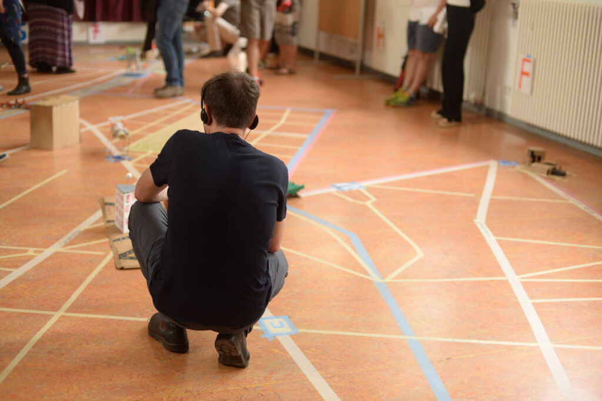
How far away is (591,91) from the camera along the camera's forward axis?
16.3ft

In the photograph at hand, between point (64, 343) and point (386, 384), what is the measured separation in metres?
1.09

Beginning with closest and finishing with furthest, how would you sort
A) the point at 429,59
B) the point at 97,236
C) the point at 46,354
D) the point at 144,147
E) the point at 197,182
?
the point at 197,182 < the point at 46,354 < the point at 97,236 < the point at 144,147 < the point at 429,59

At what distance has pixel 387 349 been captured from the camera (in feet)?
7.92

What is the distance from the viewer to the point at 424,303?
276 cm

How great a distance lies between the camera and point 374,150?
507 centimetres

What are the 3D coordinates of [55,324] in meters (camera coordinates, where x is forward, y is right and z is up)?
(2.46, -0.87, -0.44)

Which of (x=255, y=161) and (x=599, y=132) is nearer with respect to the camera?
(x=255, y=161)

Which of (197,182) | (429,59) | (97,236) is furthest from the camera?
(429,59)

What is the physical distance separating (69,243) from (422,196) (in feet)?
6.59

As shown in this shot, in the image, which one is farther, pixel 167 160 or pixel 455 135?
pixel 455 135

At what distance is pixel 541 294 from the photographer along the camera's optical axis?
9.42ft

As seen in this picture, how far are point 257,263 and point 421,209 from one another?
2.01 metres

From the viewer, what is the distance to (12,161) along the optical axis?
434cm

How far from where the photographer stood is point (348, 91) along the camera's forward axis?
7.45m

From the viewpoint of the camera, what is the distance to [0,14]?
18.9ft

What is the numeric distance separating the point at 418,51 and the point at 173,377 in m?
5.17

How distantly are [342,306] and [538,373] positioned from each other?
30.7 inches

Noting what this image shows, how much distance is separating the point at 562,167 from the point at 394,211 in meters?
1.63

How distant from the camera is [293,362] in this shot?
90.9 inches

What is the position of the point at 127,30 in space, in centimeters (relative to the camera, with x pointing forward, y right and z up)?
(1017, -255, 250)

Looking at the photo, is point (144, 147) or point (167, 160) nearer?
point (167, 160)

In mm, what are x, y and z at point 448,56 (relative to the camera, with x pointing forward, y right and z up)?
(5754, 1233, 1206)
